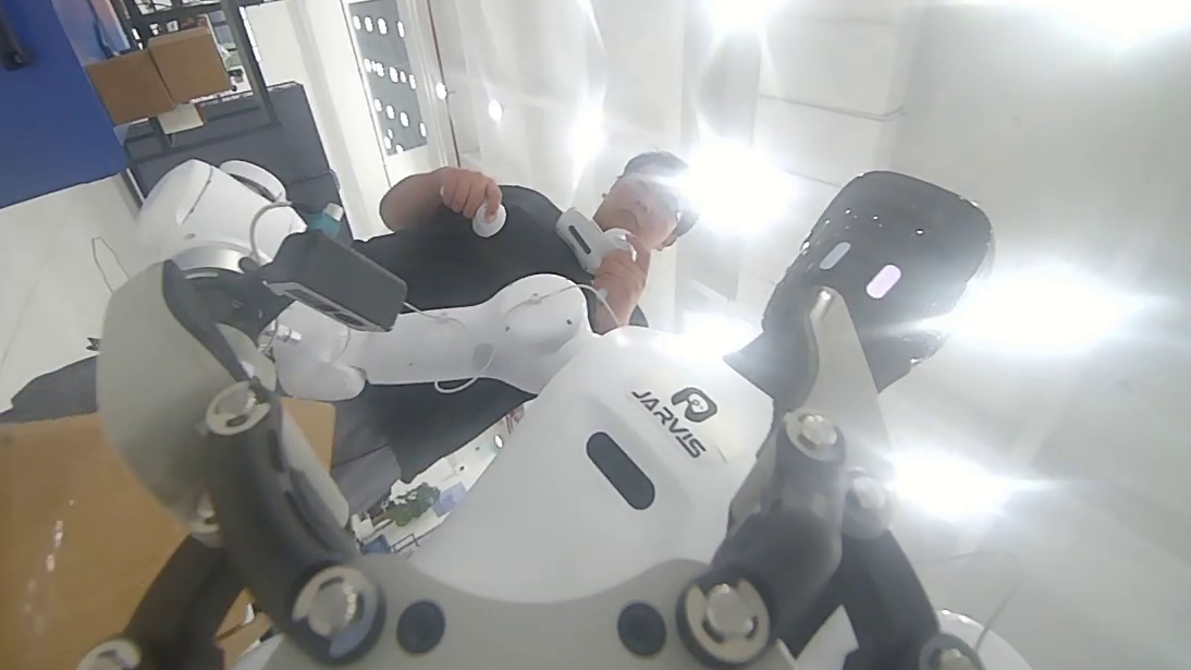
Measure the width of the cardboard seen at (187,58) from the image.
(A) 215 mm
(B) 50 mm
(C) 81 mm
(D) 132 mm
C
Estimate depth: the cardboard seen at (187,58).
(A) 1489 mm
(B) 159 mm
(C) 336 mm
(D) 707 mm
D
